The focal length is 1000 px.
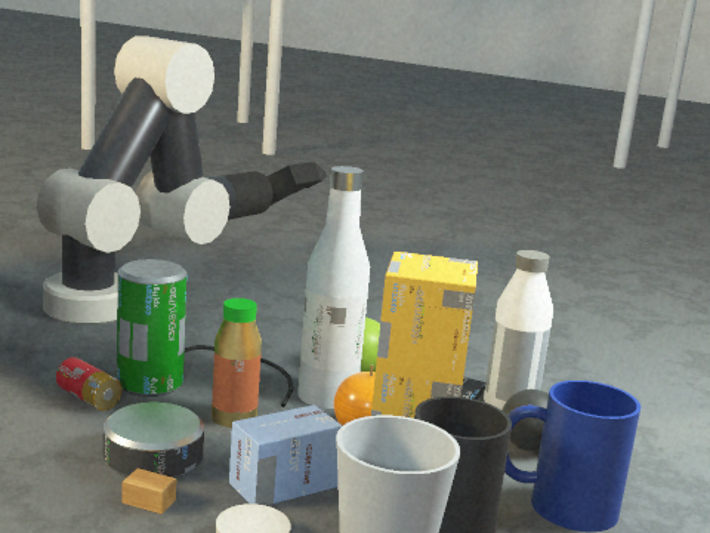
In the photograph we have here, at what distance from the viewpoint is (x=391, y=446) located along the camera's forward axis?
2.373 feet

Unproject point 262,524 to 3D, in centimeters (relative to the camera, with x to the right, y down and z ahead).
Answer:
(-6.9, 19.2, 73.9)

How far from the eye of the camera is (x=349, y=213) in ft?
3.060

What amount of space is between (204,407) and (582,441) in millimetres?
360

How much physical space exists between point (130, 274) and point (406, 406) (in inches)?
11.99

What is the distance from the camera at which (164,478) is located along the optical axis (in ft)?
2.554

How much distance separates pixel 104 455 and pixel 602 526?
0.411m

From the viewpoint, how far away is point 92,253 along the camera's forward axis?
44.04 inches

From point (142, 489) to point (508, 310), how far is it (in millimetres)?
381

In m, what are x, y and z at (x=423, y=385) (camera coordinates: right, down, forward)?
(0.053, 0.093, 0.784)

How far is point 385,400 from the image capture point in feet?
2.599

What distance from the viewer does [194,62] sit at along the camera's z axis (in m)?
1.152

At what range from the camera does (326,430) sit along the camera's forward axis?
80.6 centimetres

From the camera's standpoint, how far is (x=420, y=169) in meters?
2.111
